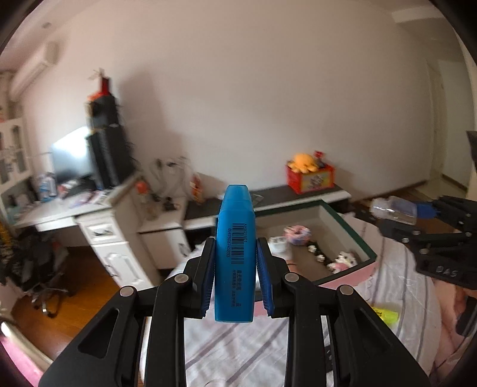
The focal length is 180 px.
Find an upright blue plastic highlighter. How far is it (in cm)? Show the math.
Location: (235, 256)
Edges: (215, 253), (255, 254)
Size in pixels = sqrt((255 - 215)^2 + (254 - 253)^2) = 40 px
True size: about 2.4 cm
Depth = focal length * true size / size in pixels = 180 * 2.4 / 40 = 10.8 cm
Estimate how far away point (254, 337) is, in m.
0.209
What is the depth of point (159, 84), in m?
1.033
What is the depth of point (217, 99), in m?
1.133
